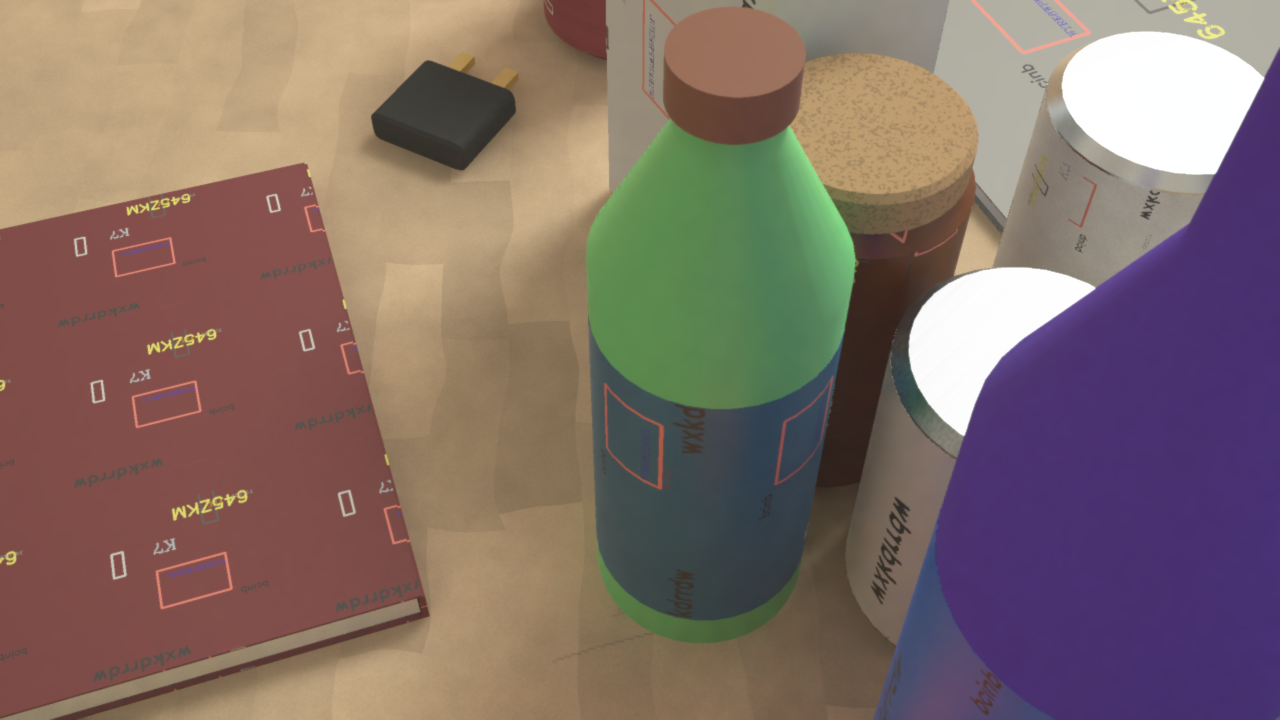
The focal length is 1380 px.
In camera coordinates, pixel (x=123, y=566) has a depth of 43 centimeters.
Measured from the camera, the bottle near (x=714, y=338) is 32 centimeters away.
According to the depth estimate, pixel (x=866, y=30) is 41 centimeters from the camera.
